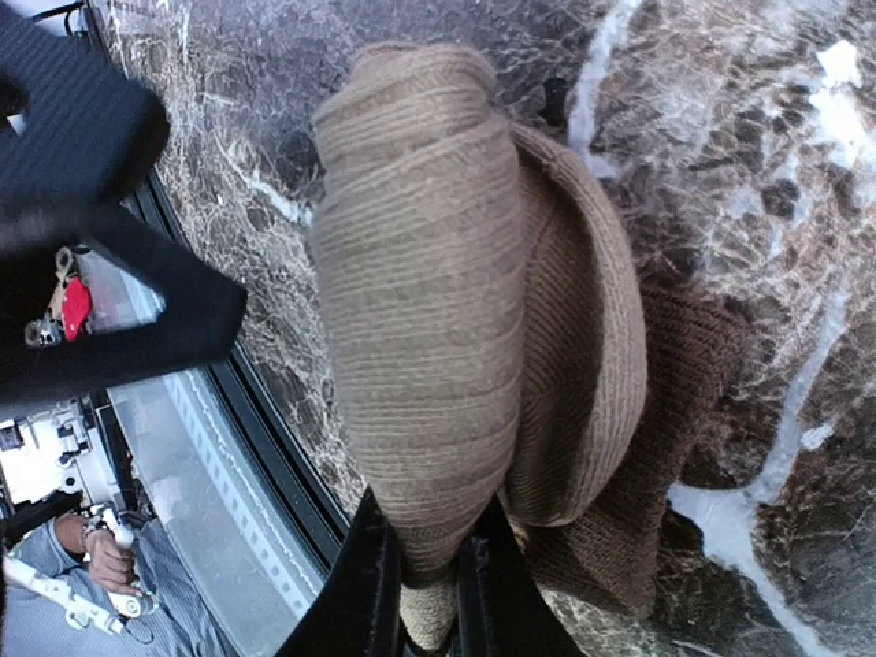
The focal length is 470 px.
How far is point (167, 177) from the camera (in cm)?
20.7
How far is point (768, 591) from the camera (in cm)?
6.1
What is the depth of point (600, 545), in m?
0.076
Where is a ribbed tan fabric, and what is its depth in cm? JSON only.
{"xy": [418, 233], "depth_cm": 5.1}
